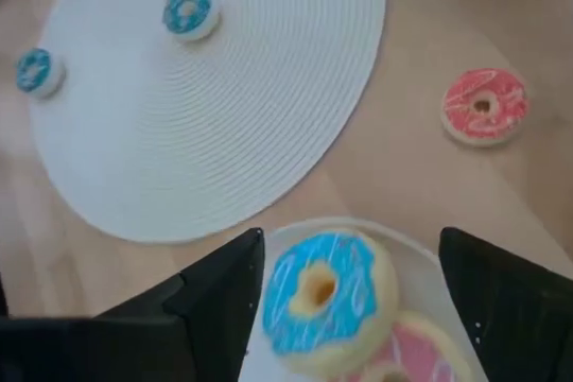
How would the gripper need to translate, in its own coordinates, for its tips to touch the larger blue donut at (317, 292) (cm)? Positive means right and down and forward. -1.3, 6.7, 6.7
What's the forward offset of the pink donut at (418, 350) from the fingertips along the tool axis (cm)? 4.2
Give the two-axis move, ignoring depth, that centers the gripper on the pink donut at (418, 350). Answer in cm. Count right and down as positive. 4.0, 8.5
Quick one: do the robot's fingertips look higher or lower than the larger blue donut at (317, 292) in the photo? higher
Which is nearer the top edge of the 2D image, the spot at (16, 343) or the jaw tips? the jaw tips
